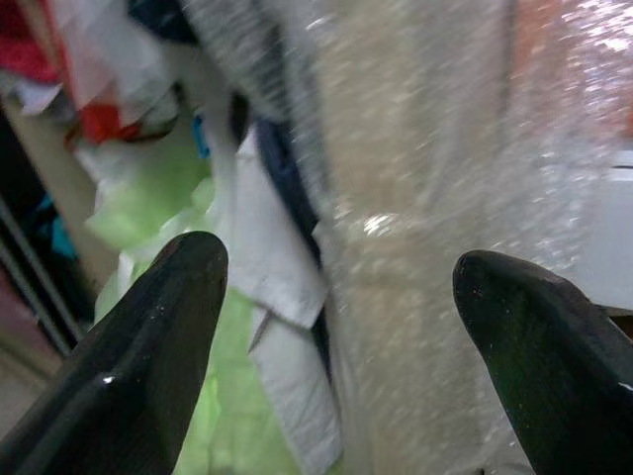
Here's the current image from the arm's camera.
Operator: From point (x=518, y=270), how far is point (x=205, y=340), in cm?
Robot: About 6.7 centimeters.
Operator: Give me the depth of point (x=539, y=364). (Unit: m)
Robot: I'd estimate 0.070 meters.
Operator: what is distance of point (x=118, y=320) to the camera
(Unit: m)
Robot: It's 0.064 meters away.
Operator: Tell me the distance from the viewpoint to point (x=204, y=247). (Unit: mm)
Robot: It's roughly 90 millimeters from the lens.
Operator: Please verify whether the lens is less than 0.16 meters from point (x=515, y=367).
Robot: Yes
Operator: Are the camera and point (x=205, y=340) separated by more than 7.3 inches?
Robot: No
